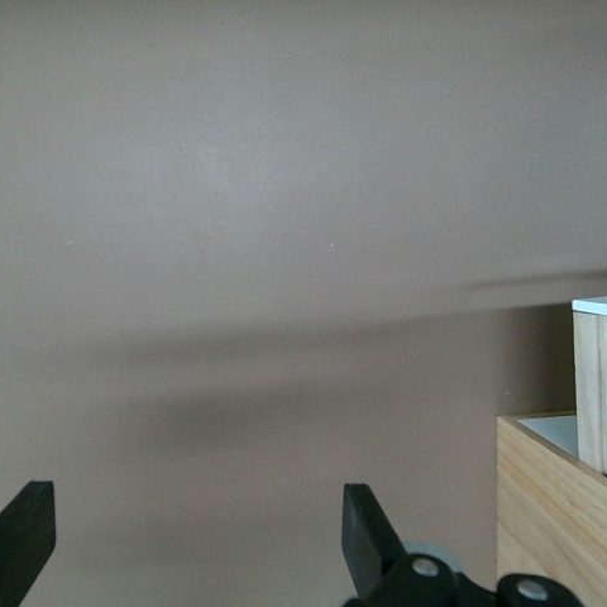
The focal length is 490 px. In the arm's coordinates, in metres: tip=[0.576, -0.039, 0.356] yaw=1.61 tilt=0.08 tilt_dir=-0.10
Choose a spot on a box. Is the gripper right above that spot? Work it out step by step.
Box: pixel (550, 506)
Going straight down, the gripper lands at: (225, 312)
Offset right in the image ≈ 0.304 m
Offset up in the image ≈ -0.176 m
Image right, in the arm's axes = (cos(yaw), sin(yaw)) = (cos(1.61), sin(1.61)) = (-0.039, 0.999)
Image up, in the arm's axes = (-sin(yaw), cos(yaw)) = (-0.999, -0.039)
Move = offset right × image right + offset up × image up = 0.304 × (-0.039, 0.999) + (-0.176) × (-0.999, -0.039) = (0.164, 0.311) m
Target = tip + move = (0.576, -0.039) + (0.164, 0.311) = (0.740, 0.272) m
Length of the move = √(0.164² + 0.311²) = 0.352 m
Lined up (within 0.02 m)? 0.352 ≥ 0.02, so no
